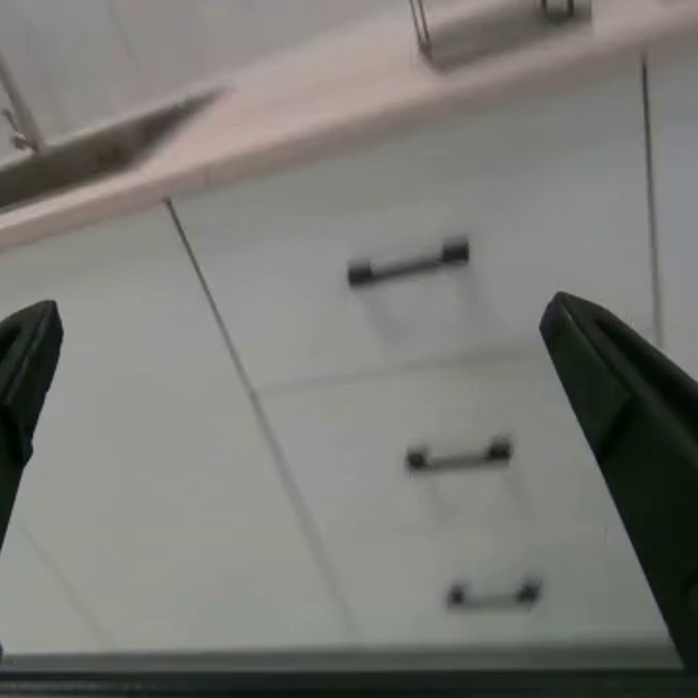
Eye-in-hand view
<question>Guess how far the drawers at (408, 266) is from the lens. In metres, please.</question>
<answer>0.536m</answer>
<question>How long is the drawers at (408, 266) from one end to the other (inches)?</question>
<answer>14.2in</answer>
